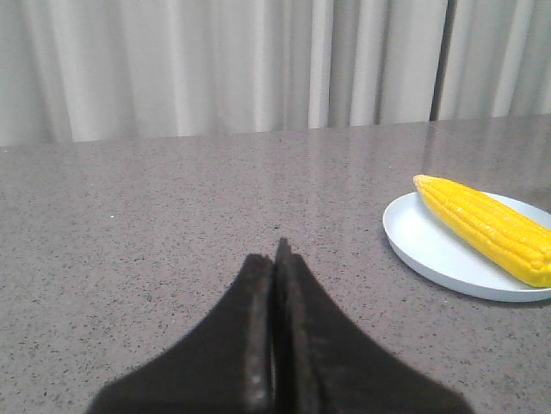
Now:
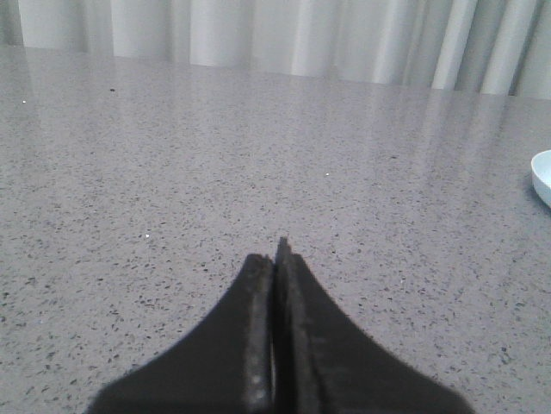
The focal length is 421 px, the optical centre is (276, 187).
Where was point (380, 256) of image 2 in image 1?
hidden
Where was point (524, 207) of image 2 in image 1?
[382, 261]
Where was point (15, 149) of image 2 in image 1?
out of view
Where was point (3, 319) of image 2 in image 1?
out of view
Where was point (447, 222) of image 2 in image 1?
hidden
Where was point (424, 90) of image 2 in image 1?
[302, 131]
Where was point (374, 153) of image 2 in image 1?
[259, 226]
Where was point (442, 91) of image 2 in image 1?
[317, 130]
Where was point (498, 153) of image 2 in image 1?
[362, 201]
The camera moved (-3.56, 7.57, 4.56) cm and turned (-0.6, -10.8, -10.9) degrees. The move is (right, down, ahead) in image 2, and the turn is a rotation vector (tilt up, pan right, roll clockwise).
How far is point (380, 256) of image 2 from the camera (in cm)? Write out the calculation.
In image 1: hidden, so can't triangulate
Depth by eye ~ 25.8 cm
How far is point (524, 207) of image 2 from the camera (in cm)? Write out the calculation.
In image 1: (382, 261)
Lens distortion: small
Corrected for the turn = (382, 261) rotated by (0.6, 10.8, 10.9) degrees = (454, 289)
Shift in y = 289 - 207 = 82 px
Pixels from centre = 289 - 187 = 102 px
Depth = (focal length * move down - pixels from centre * move ahead) / shift = (421 * 7.57 - 102 * 4.56) / 82 = (3186.97 - 465.12) / 82 = 2721.85 / 82 = 33.2 cm
